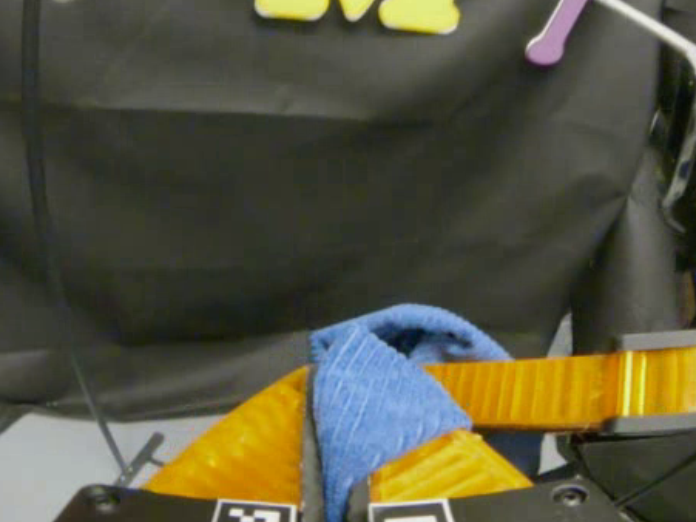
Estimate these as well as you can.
- measured depth of the surface at (x=503, y=226): 1003 millimetres.
- spatial distance the surface at (x=337, y=240) to the blue garment at (x=374, y=386): 789 millimetres.
- farther object (the surface at (x=371, y=389) | the surface at (x=337, y=240)): The surface at (x=337, y=240).
- excess range of the surface at (x=422, y=204) relative to the surface at (x=360, y=59): 268 millimetres.
- foreground pick, the blue garment at (x=374, y=386) vs the surface at (x=451, y=226): The blue garment at (x=374, y=386).
- Euclidean the surface at (x=503, y=226)–the surface at (x=371, y=389): 936 millimetres.
- the surface at (x=73, y=428) observed depth: 1049 millimetres.
